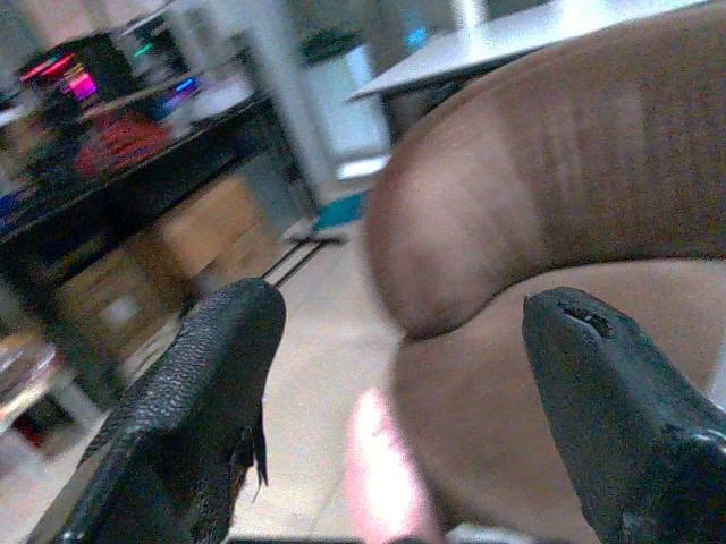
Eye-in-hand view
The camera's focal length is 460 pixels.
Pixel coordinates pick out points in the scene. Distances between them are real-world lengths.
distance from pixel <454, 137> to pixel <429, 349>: 37.9 cm.
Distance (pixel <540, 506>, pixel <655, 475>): 55.7 cm.
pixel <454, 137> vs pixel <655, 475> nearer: Pixel <655, 475>.
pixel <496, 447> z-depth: 59.4 cm.
